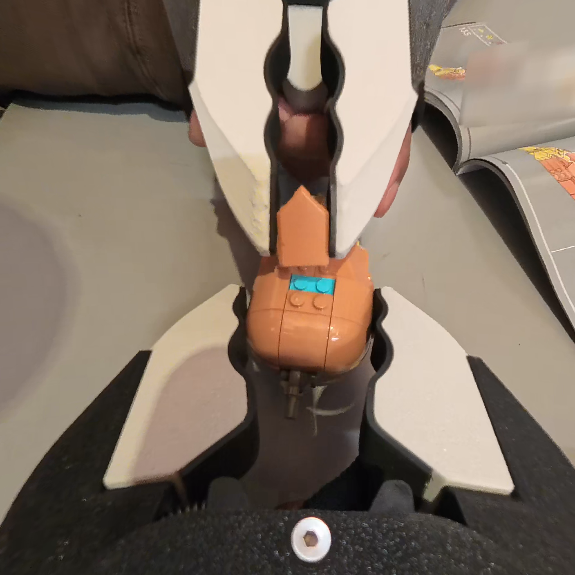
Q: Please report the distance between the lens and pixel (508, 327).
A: approx. 17 centimeters
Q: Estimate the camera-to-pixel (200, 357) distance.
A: approx. 9 centimeters
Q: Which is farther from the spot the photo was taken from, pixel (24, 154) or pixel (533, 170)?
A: pixel (24, 154)
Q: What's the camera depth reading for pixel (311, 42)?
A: approx. 14 centimeters
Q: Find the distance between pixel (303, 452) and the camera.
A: approx. 15 centimeters
